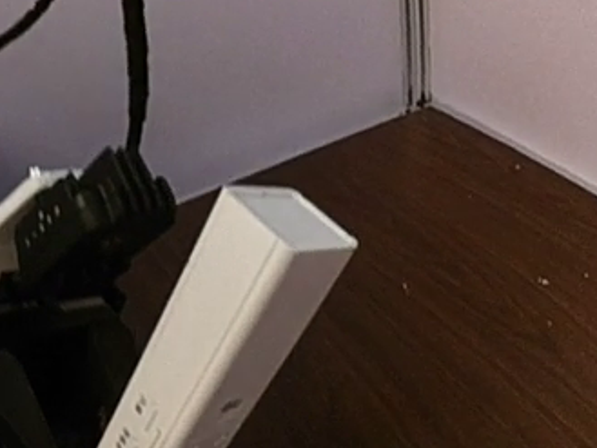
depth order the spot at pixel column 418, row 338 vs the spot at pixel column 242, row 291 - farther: The spot at pixel column 418, row 338.
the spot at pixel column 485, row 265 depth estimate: 60.8 centimeters.
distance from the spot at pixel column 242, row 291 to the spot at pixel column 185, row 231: 56.4 centimeters.
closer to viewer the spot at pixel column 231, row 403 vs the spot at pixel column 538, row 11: The spot at pixel column 231, row 403.
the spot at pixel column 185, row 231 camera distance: 68.9 centimeters.
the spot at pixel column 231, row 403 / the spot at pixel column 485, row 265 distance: 49.8 centimeters.
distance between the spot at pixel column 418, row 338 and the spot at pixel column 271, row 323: 41.6 centimeters.
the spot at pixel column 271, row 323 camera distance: 14.2 centimeters.
